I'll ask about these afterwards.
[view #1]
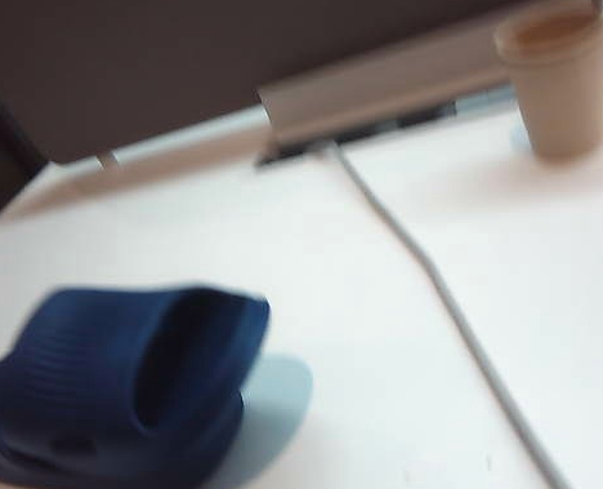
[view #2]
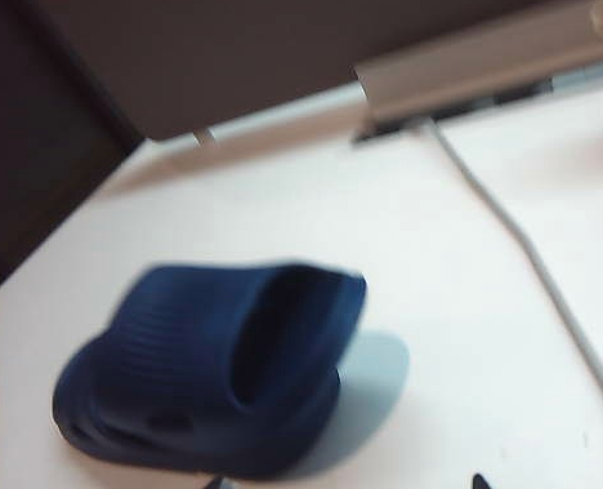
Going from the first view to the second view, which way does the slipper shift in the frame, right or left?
right
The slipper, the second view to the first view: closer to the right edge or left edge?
left edge
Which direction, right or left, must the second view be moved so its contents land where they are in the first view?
left
